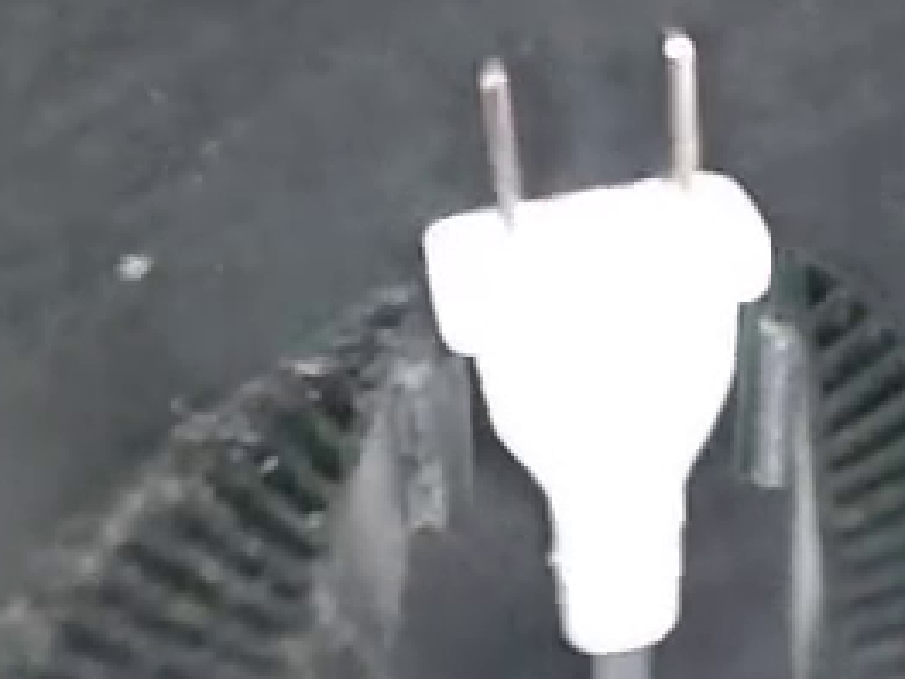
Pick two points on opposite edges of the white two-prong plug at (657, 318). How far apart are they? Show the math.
Real size: about 2.3 cm
Endpoints: (482, 389), (768, 274)
Size in pixels = sqrt((768 - 482)^2 + (389 - 274)^2) = 308 px
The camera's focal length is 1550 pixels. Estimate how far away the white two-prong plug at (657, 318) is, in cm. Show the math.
Distance from the camera = focal length * real size / size in pixels = 1550 * 2.3 / 308 = 11.6 cm
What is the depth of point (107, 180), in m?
0.110
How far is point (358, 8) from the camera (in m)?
0.108
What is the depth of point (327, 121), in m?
0.111
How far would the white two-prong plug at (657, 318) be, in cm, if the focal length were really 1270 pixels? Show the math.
Distance from the camera = focal length * real size / size in pixels = 1270 * 2.3 / 308 = 9.5 cm
